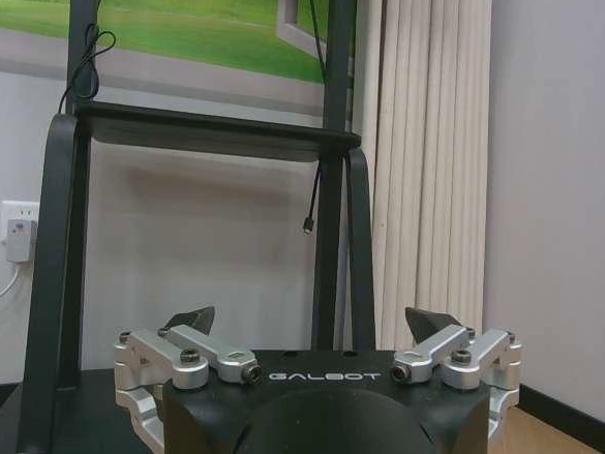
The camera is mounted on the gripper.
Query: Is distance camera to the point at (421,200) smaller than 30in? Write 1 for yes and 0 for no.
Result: 0
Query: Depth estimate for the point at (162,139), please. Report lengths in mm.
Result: That's 740mm.
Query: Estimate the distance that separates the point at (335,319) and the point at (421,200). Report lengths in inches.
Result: About 14.1in apart.
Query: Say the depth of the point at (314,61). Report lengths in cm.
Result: Estimated at 102.6cm.
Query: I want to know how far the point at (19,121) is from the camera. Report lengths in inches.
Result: About 31.1in from the camera.
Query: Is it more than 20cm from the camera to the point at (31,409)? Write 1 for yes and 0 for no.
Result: 1
